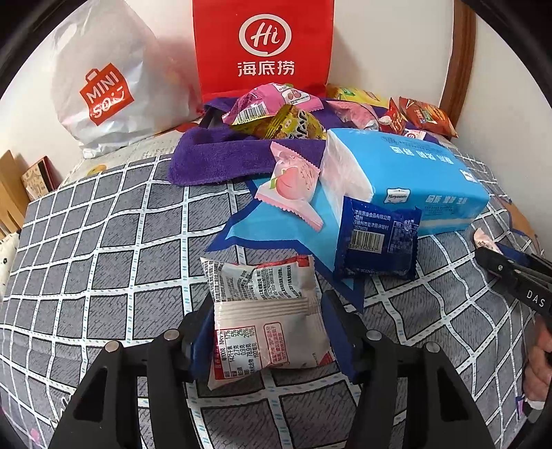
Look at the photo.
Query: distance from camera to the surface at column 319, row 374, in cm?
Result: The depth is 9.3 cm.
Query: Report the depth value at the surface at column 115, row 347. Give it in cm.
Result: 5.5 cm or so.
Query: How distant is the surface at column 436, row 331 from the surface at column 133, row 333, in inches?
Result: Looks like 7.7 in.
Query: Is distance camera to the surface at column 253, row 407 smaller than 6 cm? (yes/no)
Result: No.
